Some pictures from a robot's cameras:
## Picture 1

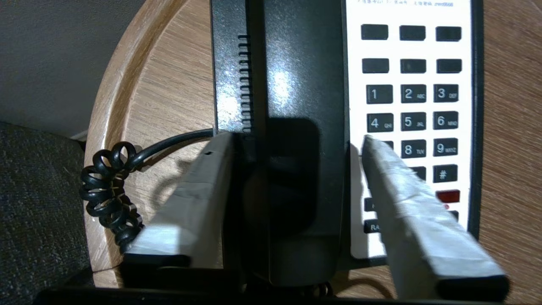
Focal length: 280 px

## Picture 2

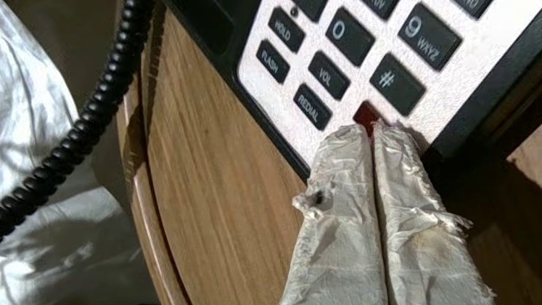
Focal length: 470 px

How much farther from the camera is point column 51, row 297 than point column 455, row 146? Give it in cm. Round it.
43 cm
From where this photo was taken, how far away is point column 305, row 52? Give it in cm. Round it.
14 cm
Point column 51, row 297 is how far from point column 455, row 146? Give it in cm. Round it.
54 cm
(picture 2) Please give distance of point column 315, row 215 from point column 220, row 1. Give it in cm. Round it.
12 cm
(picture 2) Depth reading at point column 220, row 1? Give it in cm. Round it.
19 cm
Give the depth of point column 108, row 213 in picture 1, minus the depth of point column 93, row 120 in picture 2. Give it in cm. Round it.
-10 cm
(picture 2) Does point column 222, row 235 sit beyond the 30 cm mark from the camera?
No
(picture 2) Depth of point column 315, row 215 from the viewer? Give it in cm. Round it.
9 cm
